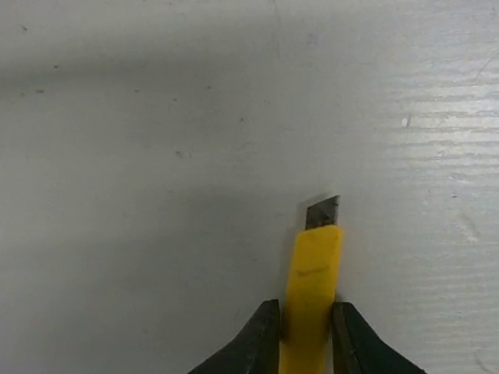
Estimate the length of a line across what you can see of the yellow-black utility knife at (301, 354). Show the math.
Real span ≈ 1.4 cm
Edge pixels: (279, 352), (324, 357)
Span in pixels = √((324 − 279)² + (357 − 352)²) = 45 px
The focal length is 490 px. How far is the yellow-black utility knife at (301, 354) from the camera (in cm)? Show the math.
Distance from the camera = focal length × real span / span in pixels = 490 × 1.4 / 45 = 15.2 cm
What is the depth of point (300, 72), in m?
0.141
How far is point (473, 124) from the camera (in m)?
0.140
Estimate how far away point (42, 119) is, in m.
0.148
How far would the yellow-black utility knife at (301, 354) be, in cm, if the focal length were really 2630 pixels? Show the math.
Distance from the camera = focal length × real span / span in pixels = 2630 × 1.4 / 45 = 81.8 cm
